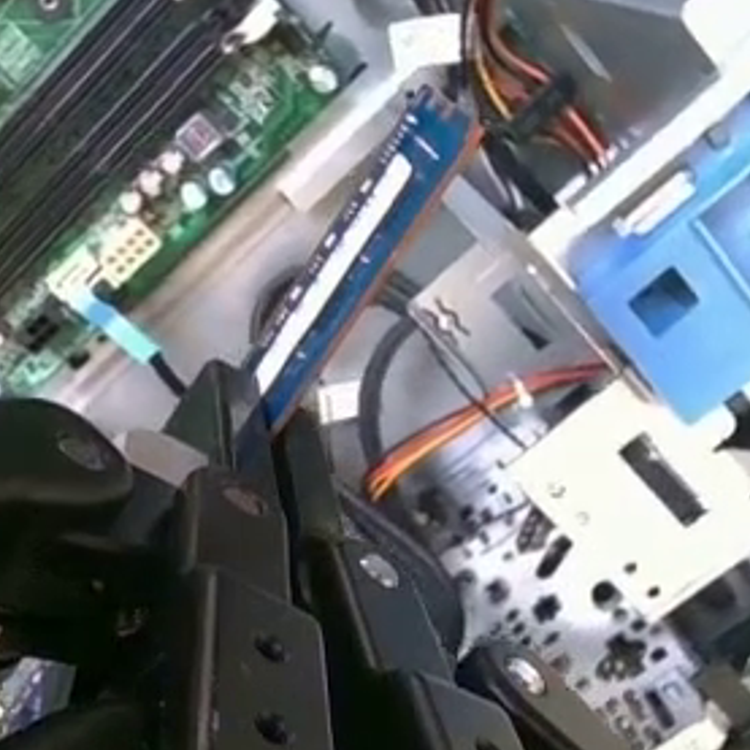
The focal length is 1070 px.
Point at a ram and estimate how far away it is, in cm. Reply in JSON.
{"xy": [350, 261], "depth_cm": 14.8}
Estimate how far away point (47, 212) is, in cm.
34.0
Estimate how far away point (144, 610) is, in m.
0.110
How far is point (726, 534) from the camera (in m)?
0.243
